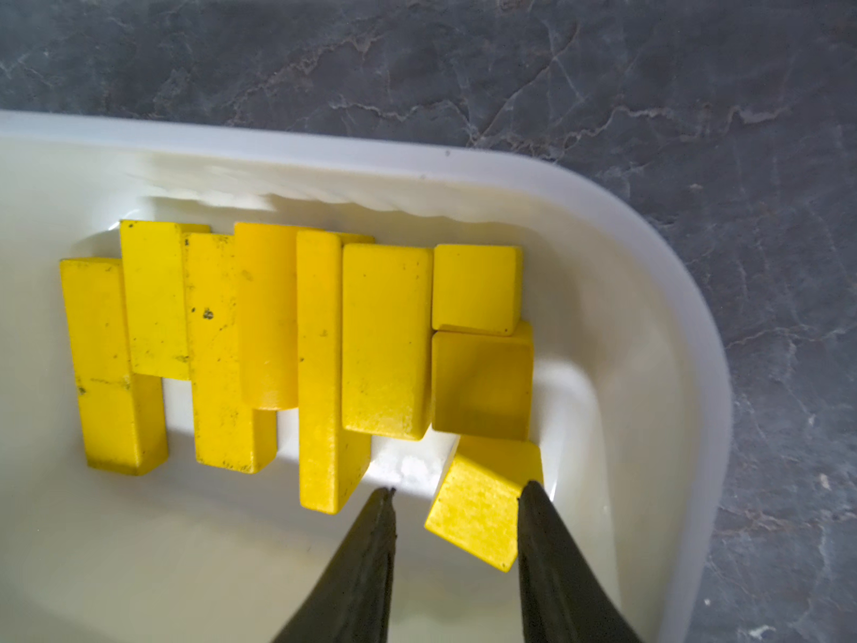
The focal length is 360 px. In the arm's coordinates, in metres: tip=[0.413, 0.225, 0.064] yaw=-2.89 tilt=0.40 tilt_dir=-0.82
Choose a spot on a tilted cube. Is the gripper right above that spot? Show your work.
Tilted cube: pixel (475, 522)
Spot straight below the gripper: (464, 480)
Error right in the picture ~ 0.003 m
Error up in the picture ~ -0.012 m
Picture right, in the arm's axes = (cos(yaw), sin(yaw)) = (cos(-2.89), sin(-2.89)) = (-0.969, -0.249)
Picture up, in the arm's axes = (-sin(yaw), cos(yaw)) = (0.249, -0.969)
Move = error right * picture right + error up * picture up = 0.003 * (-0.969, -0.249) + (-0.012) * (0.249, -0.969) = (-0.006, 0.011) m
Goal = tip + move = (0.413, 0.225) + (-0.006, 0.011) = (0.407, 0.236) m
Distance to move = sqrt((-0.006)**2 + 0.011**2) = 0.013 m
Lined up (within 0.02 m)? 0.013 < 0.02, so yes
